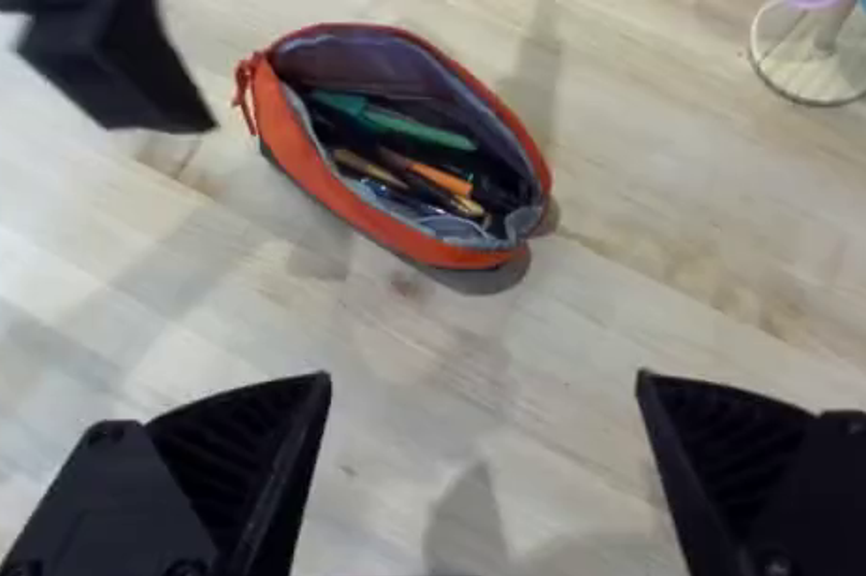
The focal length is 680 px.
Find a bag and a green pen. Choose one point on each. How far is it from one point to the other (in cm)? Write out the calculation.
Bag: at (343, 68), depth ≈ 45.2 cm
Green pen: at (376, 118), depth ≈ 48.0 cm
Difference in the image plane ≈ 3.1 cm
Depth difference = 48.0 - 45.2 = 2.8 cm
Total distance = √(difference in the image plane² + depth difference²) = √(3.1² + 2.8²) = 4.2 cm
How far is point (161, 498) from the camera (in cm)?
12.3
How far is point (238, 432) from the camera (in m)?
0.150
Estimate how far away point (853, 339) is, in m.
0.451
